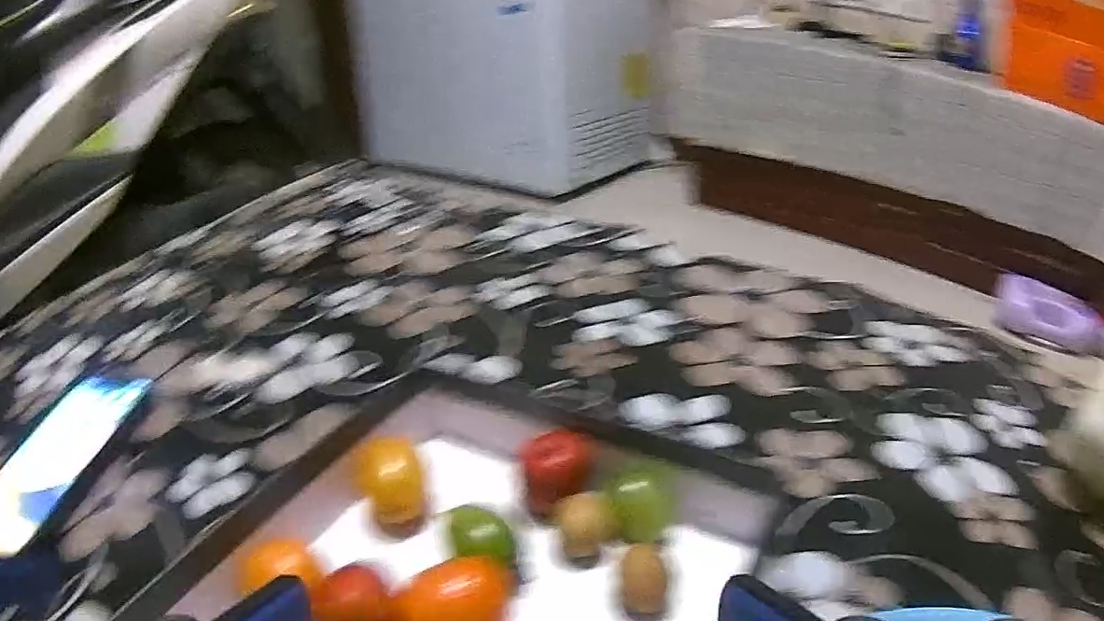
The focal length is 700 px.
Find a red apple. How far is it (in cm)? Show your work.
Location: (559, 458)
Edges: (523, 477), (592, 467)
Size in pixels = √((592 - 523)² + (477 - 467)²) = 70 px
Real size ≈ 2.9 cm
Distance = focal length · real size / size in pixels = 700 · 2.9 / 70 = 29.0 cm
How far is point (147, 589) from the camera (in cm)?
22.0
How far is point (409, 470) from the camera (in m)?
0.288
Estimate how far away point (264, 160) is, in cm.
136.0
